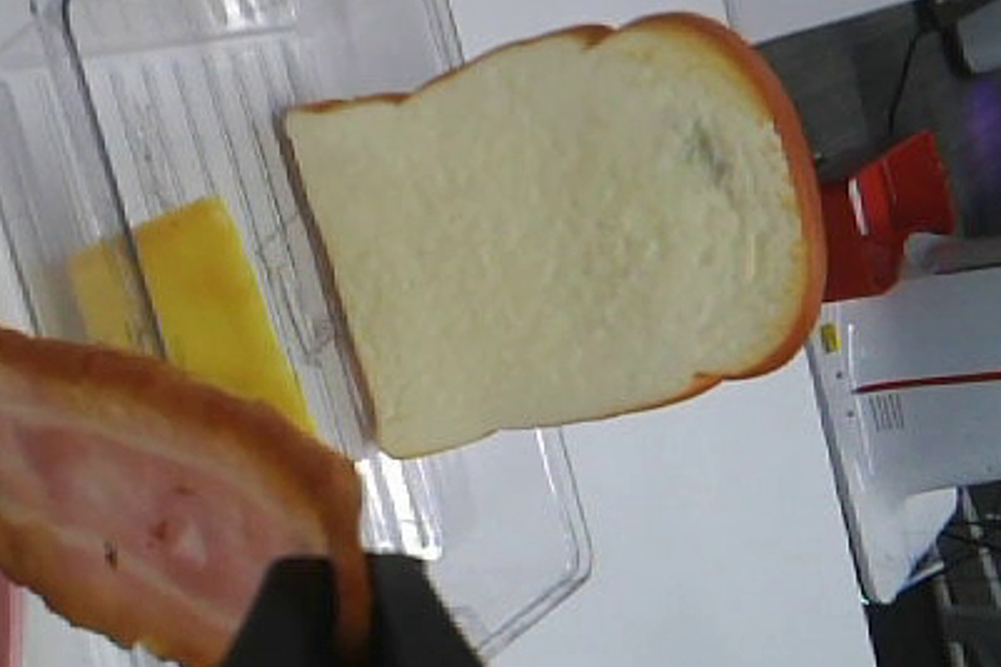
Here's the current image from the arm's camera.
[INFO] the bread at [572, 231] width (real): 132 mm.
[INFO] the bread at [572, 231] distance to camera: 318 mm.
